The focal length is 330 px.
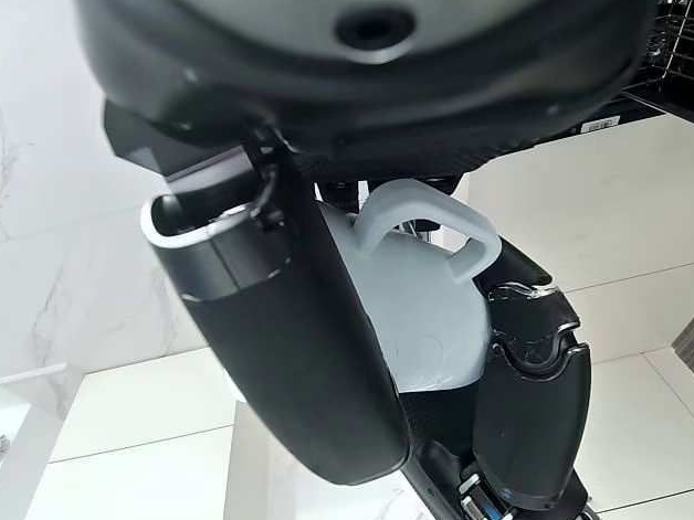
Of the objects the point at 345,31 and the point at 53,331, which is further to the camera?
the point at 53,331

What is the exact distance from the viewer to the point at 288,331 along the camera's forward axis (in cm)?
6.5

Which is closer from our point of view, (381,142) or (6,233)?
(381,142)

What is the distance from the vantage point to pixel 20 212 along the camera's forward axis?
0.78 meters

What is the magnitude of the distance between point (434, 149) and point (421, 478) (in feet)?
0.61

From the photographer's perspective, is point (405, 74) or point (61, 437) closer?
point (405, 74)

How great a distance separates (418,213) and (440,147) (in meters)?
0.04

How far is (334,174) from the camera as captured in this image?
8.4 cm

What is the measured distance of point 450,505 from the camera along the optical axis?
0.549ft

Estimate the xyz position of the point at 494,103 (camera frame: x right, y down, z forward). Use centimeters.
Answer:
(2.2, -2.4, 5.1)

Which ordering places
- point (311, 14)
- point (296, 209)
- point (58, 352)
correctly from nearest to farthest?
point (311, 14) → point (296, 209) → point (58, 352)

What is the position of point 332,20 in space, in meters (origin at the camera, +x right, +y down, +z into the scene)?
(-0.002, -0.030, 0.042)

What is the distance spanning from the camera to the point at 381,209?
9.5 cm

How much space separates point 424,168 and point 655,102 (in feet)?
2.01

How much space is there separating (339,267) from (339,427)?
1.50 inches

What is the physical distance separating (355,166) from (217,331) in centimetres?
4.7

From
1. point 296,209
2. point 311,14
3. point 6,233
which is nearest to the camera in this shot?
point 311,14

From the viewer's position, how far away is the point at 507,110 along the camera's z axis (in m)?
0.05

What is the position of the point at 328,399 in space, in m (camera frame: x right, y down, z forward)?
(-0.004, 0.031, 0.072)

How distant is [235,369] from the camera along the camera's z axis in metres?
0.07

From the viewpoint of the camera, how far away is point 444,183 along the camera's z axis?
0.388ft

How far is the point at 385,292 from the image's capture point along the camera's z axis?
0.348 ft

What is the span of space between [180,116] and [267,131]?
13 mm
